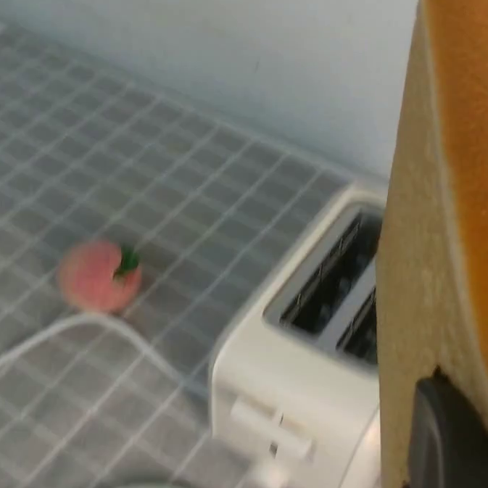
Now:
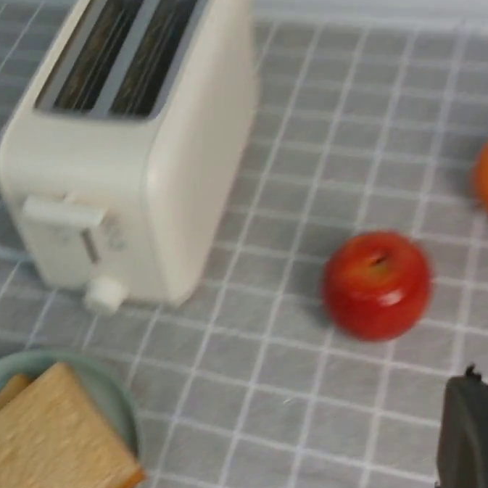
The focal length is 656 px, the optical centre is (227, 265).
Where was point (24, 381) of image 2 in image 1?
out of view
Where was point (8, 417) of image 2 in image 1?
out of view
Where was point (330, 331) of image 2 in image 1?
out of view
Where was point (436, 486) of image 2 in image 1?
out of view
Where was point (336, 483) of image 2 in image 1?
out of view
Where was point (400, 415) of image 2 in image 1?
out of view
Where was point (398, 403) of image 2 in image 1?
out of view
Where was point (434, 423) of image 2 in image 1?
out of view
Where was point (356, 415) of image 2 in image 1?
out of view
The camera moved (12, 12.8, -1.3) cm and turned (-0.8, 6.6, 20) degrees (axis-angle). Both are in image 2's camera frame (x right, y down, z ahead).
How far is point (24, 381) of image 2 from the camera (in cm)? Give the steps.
Match in image 1: out of view, so can't triangulate
Depth by eye ≈ 51.2 cm
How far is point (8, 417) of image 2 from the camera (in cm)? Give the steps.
Match in image 1: out of view, so can't triangulate
Depth by eye ≈ 45.2 cm
